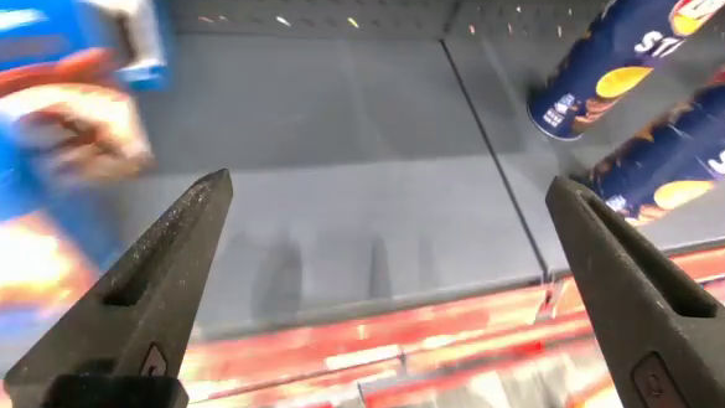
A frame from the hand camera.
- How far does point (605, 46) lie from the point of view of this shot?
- 35.6 cm
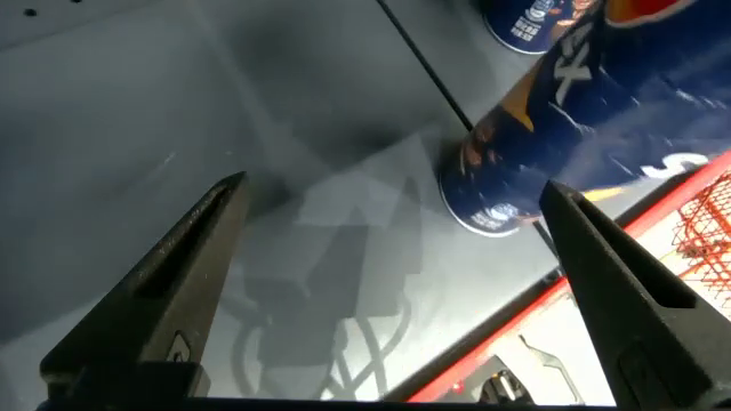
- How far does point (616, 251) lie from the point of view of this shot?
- 9.7 cm
